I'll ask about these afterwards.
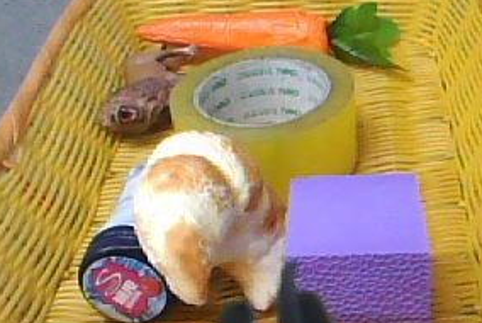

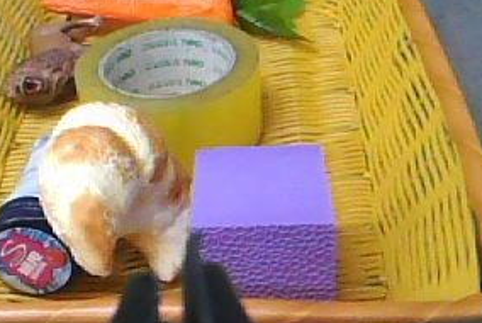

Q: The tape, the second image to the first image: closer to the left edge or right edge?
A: right edge
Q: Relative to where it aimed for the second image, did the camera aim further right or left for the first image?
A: left
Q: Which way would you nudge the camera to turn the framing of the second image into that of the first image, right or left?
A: left
